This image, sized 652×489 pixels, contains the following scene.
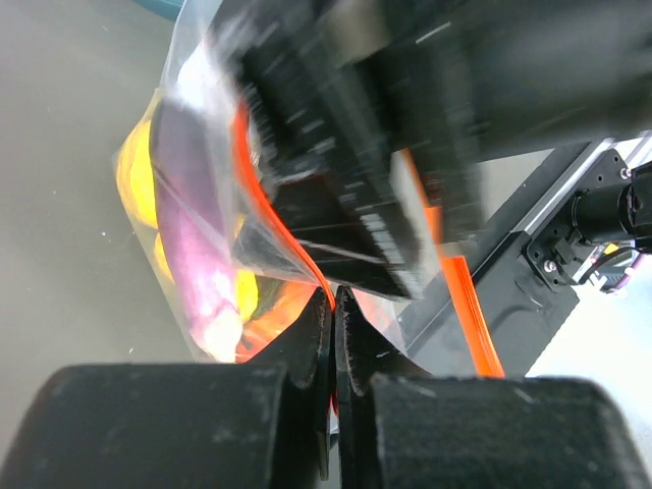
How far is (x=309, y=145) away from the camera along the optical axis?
93 millimetres

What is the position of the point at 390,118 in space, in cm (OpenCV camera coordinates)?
(1.4, -2.9, 9.2)

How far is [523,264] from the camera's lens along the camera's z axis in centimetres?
43.9

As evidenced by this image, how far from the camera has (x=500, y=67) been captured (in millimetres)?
86

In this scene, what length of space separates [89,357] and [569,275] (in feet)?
1.584

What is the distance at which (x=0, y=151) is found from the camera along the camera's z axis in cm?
28.6

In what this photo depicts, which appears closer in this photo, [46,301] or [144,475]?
[144,475]

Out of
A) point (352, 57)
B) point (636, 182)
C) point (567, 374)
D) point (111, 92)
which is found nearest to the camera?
point (352, 57)

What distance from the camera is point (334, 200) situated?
0.385 ft

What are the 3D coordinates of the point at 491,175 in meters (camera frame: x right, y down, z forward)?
(0.178, -0.077, 0.440)

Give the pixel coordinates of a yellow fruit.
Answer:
[139, 175]

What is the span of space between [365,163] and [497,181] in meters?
0.399

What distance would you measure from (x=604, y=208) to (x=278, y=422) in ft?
1.602

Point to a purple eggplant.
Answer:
(194, 234)

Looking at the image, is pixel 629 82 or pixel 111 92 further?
pixel 111 92

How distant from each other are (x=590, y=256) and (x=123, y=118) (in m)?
0.505

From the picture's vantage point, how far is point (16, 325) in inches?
11.20

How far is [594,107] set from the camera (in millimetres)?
86

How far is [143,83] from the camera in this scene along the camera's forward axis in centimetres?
32.1
